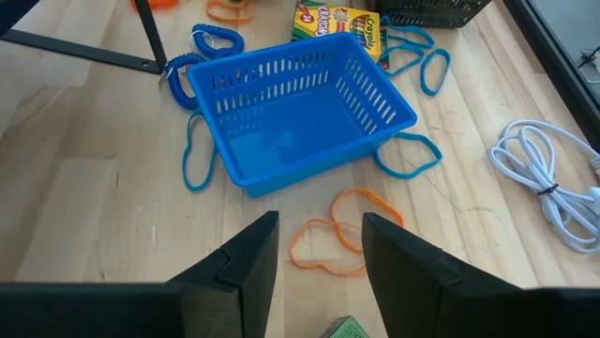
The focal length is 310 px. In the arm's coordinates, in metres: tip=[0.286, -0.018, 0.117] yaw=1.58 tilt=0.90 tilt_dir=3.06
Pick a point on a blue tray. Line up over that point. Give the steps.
Blue tray: pixel (295, 112)
Going straight down, the gripper lands at: (291, 287)
Gap right in the picture ≈ 0.000 m
Gap up in the picture ≈ 0.160 m
Picture right, in the arm's axes = (cos(yaw), sin(yaw)) = (cos(1.58), sin(1.58)) = (-0.009, 1.000)
Picture up, in the arm's axes = (-sin(yaw), cos(yaw)) = (-1.000, -0.009)
Move = gap right × picture right + gap up × picture up = 0.000 × (-0.009, 1.000) + 0.160 × (-1.000, -0.009) = (-0.160, -0.001) m
Goal = tip + move = (0.286, -0.018) + (-0.160, -0.001) = (0.126, -0.019) m
Length of the move = √((-0.160)² + (-0.001)²) = 0.160 m
Lined up to begin with (within 0.02 m)? 0.160 ≥ 0.02, so no
